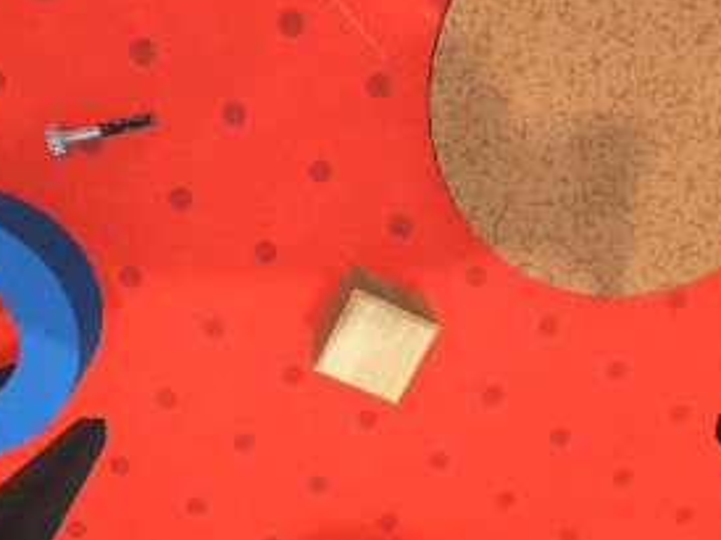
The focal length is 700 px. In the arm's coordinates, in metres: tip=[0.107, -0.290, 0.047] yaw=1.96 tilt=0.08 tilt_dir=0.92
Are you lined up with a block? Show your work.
Block: at (372, 333)
Where the gripper would land: (393, 363)
Offset right in the image ≈ -0.005 m
Offset up in the image ≈ 0.007 m
Image right, in the arm's axes = (cos(yaw), sin(yaw)) = (cos(1.96), sin(1.96)) = (-0.379, 0.925)
Image up, in the arm's axes = (-sin(yaw), cos(yaw)) = (-0.925, -0.379)
Move = offset right × image right + offset up × image up = -0.005 × (-0.379, 0.925) + 0.007 × (-0.925, -0.379) = (-0.005, -0.007) m
Goal = tip + move = (0.107, -0.290) + (-0.005, -0.007) = (0.102, -0.297) m
Distance to move = √((-0.005)² + (-0.007)²) = 0.009 m
Lined up (within 0.02 m)? 0.009 < 0.02, so yes
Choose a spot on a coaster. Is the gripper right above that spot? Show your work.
Coaster: at (643, 69)
Where the gripper would land: (393, 363)
Offset right in the image ≈ 0.054 m
Offset up in the image ≈ 0.060 m
Image right, in the arm's axes = (cos(yaw), sin(yaw)) = (cos(1.96), sin(1.96)) = (-0.379, 0.925)
Image up, in the arm's axes = (-sin(yaw), cos(yaw)) = (-0.925, -0.379)
Move = offset right × image right + offset up × image up = 0.054 × (-0.379, 0.925) + 0.060 × (-0.925, -0.379) = (-0.076, 0.027) m
Goal = tip + move = (0.107, -0.290) + (-0.076, 0.027) = (0.031, -0.263) m
Distance to move = √((-0.076)² + 0.027²) = 0.081 m
Lined up (within 0.02 m)? 0.081 ≥ 0.02, so no
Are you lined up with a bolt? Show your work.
Bolt: at (90, 133)
Where the gripper would land: (393, 363)
Offset right in the image ≈ -0.063 m
Offset up in the image ≈ 0.047 m
Image right, in the arm's axes = (cos(yaw), sin(yaw)) = (cos(1.96), sin(1.96)) = (-0.379, 0.925)
Image up, in the arm's axes = (-sin(yaw), cos(yaw)) = (-0.925, -0.379)
Move = offset right × image right + offset up × image up = -0.063 × (-0.379, 0.925) + 0.047 × (-0.925, -0.379) = (-0.020, -0.076) m
Goal = tip + move = (0.107, -0.290) + (-0.020, -0.076) = (0.087, -0.366) m
Distance to move = √((-0.020)² + (-0.076)²) = 0.079 m
Lined up (within 0.02 m)? 0.079 ≥ 0.02, so no
